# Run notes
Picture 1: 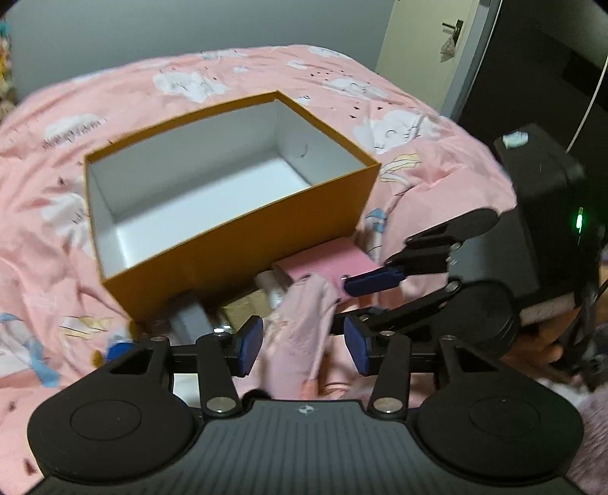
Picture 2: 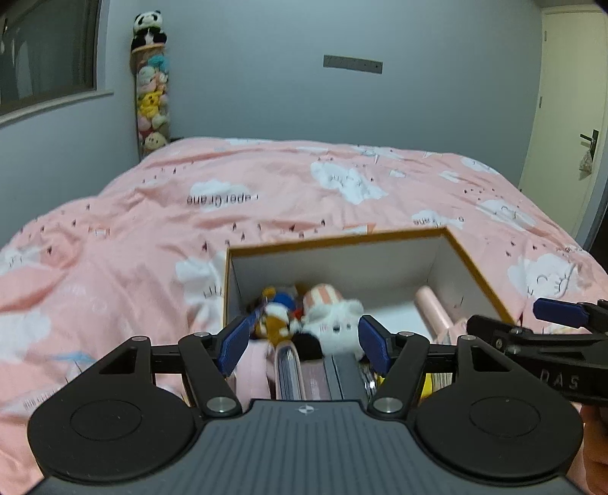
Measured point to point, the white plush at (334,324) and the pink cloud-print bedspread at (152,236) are 352 millimeters apart.
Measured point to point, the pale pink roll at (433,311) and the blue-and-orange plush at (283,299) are 217 millimeters apart.
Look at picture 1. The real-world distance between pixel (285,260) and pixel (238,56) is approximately 1037 millimeters.
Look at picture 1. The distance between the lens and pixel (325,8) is 1502 millimeters.
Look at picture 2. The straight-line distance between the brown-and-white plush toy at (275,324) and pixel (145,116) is 2302 millimeters.
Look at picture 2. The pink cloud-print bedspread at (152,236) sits 447 millimeters from the camera.
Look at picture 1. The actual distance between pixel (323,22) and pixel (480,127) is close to 1370 millimeters.
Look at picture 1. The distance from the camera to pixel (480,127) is 1447 millimeters.
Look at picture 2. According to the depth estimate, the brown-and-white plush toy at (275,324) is 312 millimeters from the camera.
